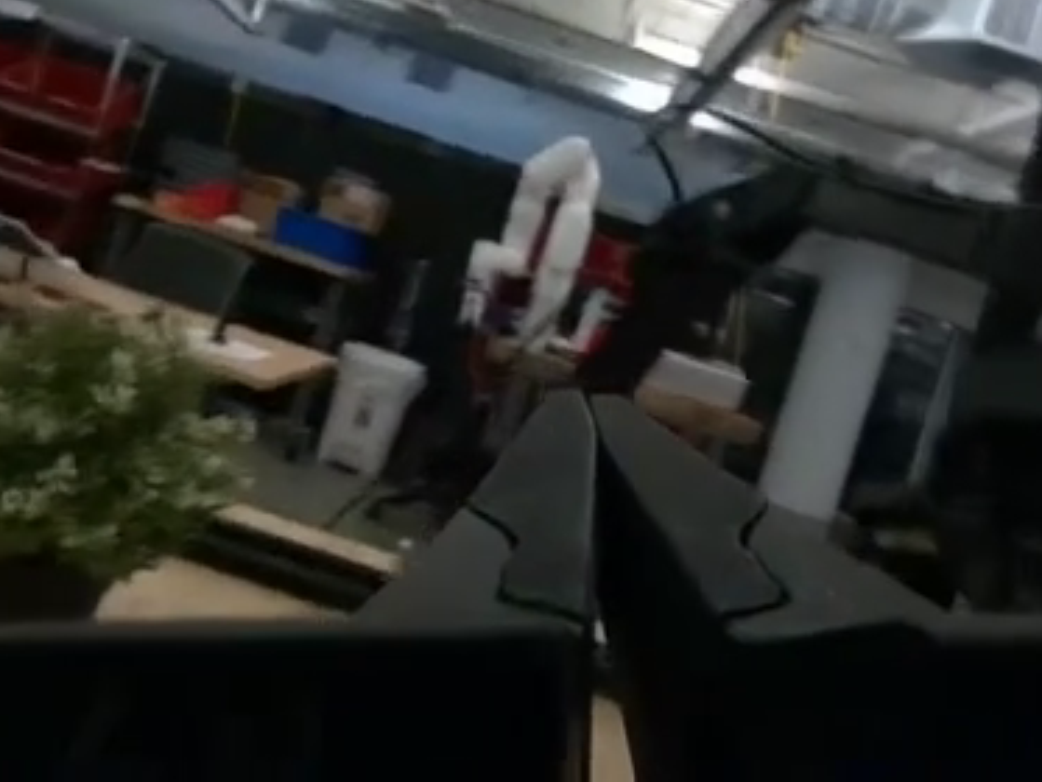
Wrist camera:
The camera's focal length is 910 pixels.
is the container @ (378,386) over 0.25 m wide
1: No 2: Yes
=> 2
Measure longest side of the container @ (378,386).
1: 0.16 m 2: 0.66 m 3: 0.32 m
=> 2
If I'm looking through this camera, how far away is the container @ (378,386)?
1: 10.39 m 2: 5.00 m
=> 2
